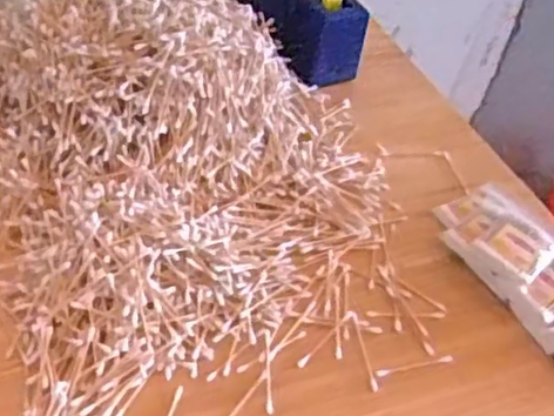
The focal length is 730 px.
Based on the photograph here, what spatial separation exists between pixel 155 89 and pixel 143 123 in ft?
0.12

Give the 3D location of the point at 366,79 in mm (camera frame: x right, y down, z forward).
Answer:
(113, -162, 924)

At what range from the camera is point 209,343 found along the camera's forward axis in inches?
24.49

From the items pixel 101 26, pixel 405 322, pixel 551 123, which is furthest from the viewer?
pixel 551 123

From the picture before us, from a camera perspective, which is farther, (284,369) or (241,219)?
(241,219)

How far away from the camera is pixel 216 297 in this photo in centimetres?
63.9

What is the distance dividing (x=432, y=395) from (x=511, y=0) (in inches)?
34.31

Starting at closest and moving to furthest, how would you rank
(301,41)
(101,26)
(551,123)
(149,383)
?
(149,383), (101,26), (301,41), (551,123)

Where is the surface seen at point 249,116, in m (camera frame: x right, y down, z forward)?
(-0.029, -0.096, 0.766)

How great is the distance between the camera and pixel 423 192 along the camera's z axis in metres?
0.84

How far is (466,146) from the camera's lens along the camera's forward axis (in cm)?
86.1

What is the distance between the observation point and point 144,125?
720mm

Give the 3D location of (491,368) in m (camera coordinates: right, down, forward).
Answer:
(0.186, 0.139, 0.659)

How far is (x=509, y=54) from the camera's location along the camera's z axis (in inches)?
54.24

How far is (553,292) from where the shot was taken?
0.69 meters

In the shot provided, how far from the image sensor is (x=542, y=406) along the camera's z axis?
2.113ft

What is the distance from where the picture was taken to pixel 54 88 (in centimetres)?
70.8

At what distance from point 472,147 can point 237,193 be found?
0.977 ft

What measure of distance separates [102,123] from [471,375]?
16.19 inches

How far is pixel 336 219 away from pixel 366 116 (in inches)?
8.24

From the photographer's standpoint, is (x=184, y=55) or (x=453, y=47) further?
(x=453, y=47)

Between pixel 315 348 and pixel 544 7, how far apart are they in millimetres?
913

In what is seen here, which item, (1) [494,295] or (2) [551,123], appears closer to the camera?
(1) [494,295]
